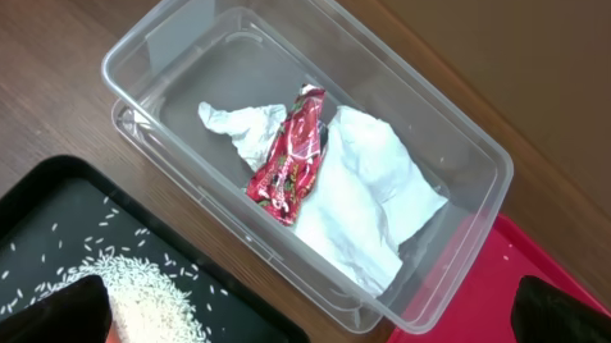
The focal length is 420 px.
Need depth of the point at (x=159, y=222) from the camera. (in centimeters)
37.6
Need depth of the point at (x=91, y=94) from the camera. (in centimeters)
39.2
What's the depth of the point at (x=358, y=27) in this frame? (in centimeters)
36.4
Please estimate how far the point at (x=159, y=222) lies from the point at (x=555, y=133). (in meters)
0.454
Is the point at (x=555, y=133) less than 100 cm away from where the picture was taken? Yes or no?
yes
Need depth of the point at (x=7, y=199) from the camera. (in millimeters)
338
